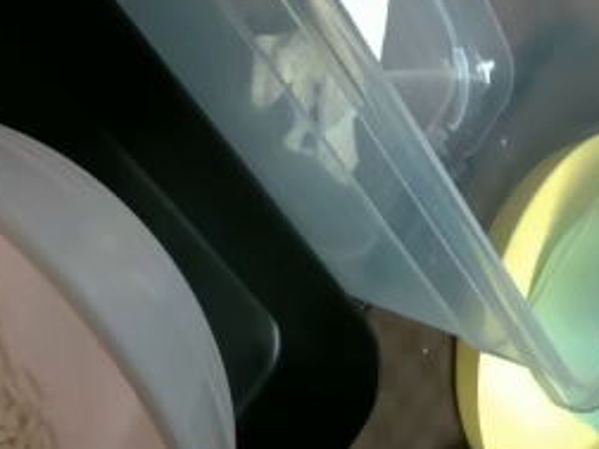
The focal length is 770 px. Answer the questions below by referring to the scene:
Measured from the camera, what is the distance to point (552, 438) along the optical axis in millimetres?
397

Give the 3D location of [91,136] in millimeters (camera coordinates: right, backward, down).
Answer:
(-61, -223, -26)

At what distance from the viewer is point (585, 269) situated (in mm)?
343

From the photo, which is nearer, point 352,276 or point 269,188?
point 269,188

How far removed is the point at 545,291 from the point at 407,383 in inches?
3.27

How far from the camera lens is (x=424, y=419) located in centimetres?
34.0

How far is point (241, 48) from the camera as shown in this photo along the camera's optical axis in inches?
6.64

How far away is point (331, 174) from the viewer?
19.2 centimetres

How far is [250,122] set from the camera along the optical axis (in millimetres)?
198

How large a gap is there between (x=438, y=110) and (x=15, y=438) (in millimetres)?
230

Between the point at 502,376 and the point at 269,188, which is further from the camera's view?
the point at 502,376

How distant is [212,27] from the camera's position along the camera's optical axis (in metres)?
0.169

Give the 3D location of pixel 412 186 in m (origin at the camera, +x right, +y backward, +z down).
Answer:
(0.023, -0.167, -0.008)

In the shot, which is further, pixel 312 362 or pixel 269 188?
pixel 312 362

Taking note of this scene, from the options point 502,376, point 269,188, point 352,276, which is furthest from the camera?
point 502,376

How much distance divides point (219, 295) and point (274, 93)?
0.101 metres

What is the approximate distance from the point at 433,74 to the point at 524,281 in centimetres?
11.3

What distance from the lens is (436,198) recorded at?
0.540 ft

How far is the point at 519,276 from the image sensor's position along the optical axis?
14.24 inches

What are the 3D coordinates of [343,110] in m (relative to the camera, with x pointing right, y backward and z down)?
(0.008, -0.160, -0.023)

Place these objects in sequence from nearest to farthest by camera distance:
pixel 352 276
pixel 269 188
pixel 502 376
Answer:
1. pixel 269 188
2. pixel 352 276
3. pixel 502 376

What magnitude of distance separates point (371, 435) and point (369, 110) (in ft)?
0.654

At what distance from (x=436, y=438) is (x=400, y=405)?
0.032m
